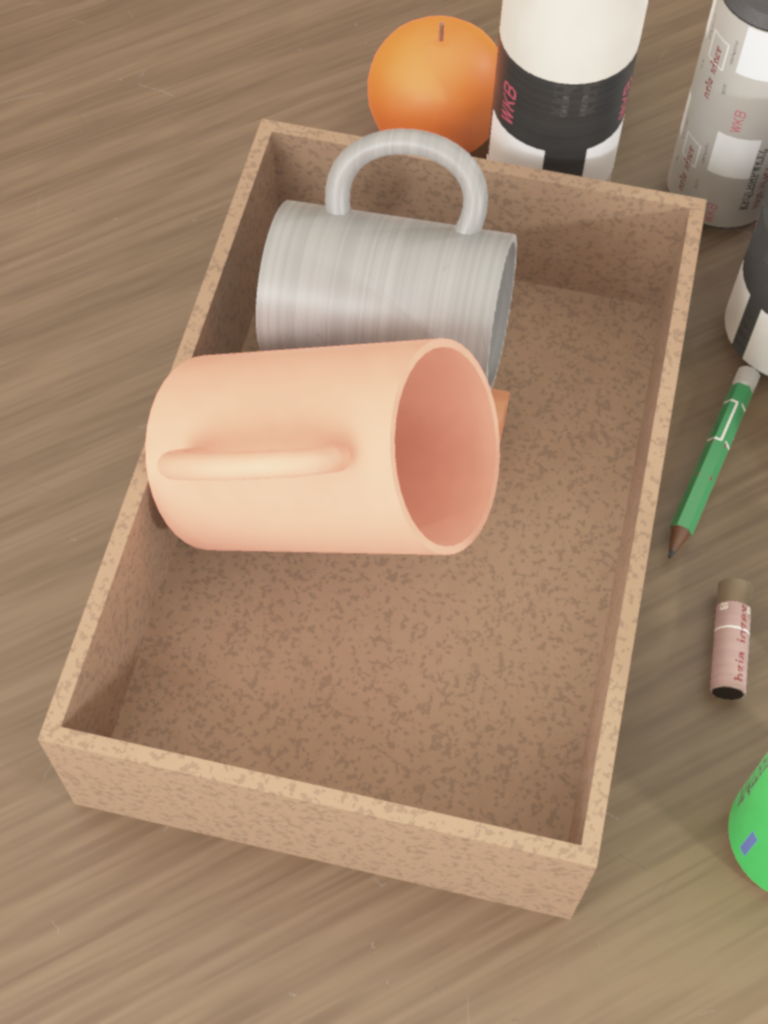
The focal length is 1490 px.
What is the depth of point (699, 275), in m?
0.720
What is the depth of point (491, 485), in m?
0.577
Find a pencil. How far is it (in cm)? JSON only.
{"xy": [712, 457], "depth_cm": 66.0}
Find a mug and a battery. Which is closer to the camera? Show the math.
Mug: at (339, 456), depth: about 51.4 cm
Battery: at (731, 639), depth: about 61.3 cm
Compare the depths: 51.4 < 61.3
Answer: mug
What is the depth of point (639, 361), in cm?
69.2
